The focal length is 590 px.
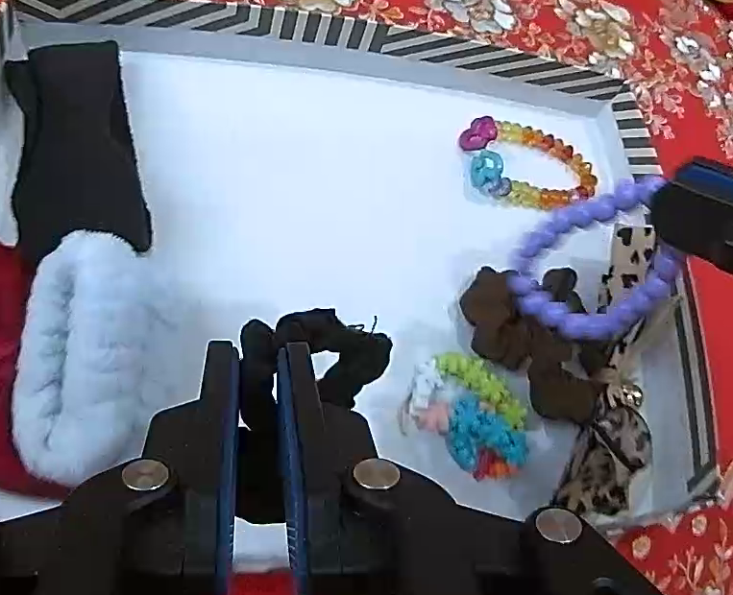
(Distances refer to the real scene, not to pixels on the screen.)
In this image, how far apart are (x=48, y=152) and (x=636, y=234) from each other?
253 millimetres

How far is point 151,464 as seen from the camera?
0.262 feet

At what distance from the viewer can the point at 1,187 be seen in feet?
0.70

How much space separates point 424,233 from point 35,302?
0.17 metres

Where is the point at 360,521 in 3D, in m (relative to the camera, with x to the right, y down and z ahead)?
(0.000, 0.031, 0.078)

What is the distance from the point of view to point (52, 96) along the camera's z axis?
0.654ft

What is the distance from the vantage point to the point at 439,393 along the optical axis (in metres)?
0.23

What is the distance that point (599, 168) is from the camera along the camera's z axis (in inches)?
12.35

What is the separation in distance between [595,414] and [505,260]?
0.270 ft

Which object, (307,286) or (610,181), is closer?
(307,286)

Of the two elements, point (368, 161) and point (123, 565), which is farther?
point (368, 161)

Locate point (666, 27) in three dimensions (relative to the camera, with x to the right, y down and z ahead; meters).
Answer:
(0.256, -0.206, 0.405)

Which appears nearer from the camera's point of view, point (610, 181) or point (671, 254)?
point (671, 254)

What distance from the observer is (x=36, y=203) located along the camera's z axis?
18.2 cm

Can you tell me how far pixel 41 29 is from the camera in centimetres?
22.7

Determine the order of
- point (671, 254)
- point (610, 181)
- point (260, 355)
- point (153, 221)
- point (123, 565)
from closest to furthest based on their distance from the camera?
point (123, 565) < point (260, 355) < point (671, 254) < point (153, 221) < point (610, 181)

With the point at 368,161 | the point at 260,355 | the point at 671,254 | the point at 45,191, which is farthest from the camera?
the point at 368,161

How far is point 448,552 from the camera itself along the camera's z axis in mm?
69

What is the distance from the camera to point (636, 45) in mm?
380

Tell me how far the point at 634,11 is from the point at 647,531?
1.212 ft

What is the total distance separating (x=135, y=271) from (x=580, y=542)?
15.3 centimetres

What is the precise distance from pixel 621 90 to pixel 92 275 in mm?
290

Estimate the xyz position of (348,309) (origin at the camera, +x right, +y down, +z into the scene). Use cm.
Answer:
(-0.7, 0.5, 24.1)
